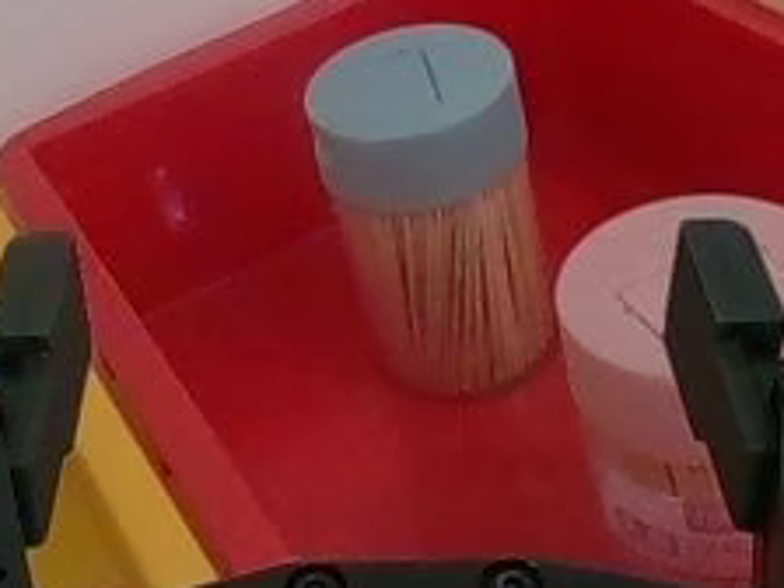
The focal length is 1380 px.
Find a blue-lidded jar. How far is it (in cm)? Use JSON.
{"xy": [421, 211], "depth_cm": 31.8}
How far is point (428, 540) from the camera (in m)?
0.318
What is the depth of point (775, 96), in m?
0.347
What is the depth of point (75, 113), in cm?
38.9
